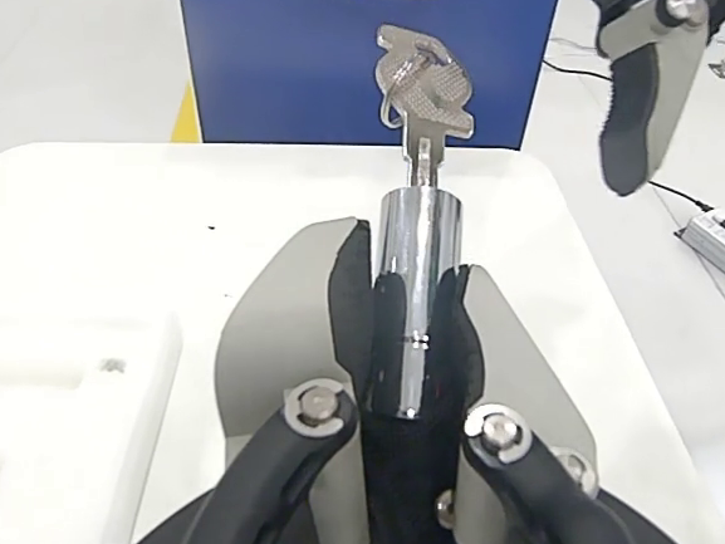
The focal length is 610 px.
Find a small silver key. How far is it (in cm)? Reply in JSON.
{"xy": [426, 89], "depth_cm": 14.4}
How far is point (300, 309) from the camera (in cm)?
10.1
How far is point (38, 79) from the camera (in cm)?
182.3
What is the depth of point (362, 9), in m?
0.638
